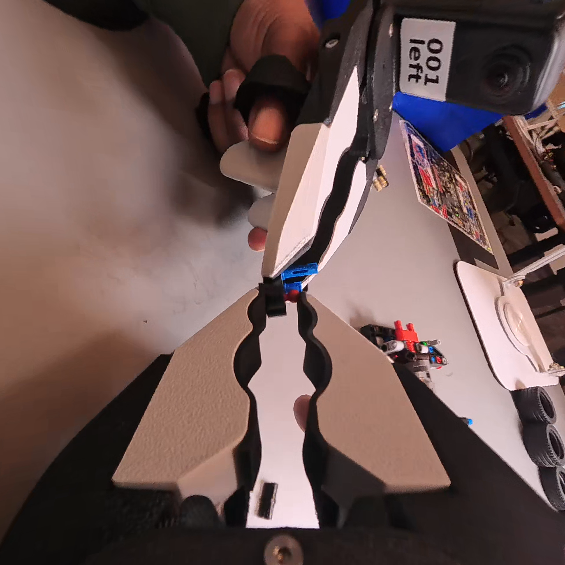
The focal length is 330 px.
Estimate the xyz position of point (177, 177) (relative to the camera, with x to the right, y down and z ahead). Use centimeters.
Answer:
(-6.5, -6.2, 21.6)

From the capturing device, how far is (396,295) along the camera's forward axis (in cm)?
30.9

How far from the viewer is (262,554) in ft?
0.147

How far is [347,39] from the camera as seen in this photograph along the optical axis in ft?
0.490

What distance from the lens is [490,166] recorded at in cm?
212.0

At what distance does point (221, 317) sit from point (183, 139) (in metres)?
0.168

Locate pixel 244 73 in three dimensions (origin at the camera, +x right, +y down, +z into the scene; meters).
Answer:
(-0.022, -0.121, 0.215)

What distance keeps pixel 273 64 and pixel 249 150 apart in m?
0.037

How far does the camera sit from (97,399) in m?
0.132

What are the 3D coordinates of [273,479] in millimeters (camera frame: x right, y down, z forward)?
(-5, 102, 158)

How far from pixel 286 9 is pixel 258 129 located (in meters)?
0.086

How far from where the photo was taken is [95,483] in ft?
0.193

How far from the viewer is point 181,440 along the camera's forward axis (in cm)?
6.7

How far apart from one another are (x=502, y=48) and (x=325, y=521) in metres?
0.250

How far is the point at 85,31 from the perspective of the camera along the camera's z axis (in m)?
0.228

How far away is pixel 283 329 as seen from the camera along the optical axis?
20.9 cm

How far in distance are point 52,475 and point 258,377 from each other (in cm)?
12.6

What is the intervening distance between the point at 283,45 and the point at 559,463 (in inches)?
16.99
